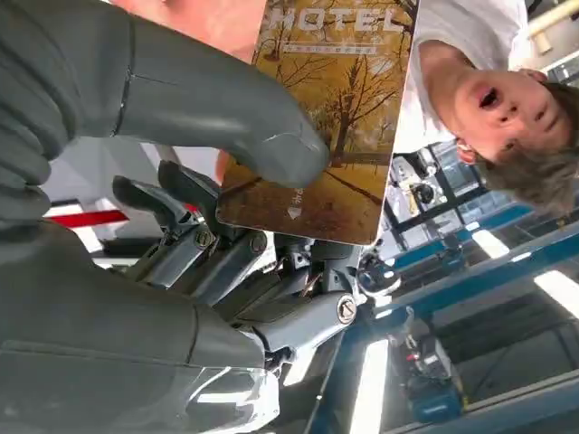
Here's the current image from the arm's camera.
how far is it the surface at (463, 284) to the surface at (552, 257)
0.77 m
Find the depth of the surface at (532, 401).
1.90 m
Of the surface at (96, 154) and the surface at (351, 353), which sits deeper in the scene?
The surface at (351, 353)
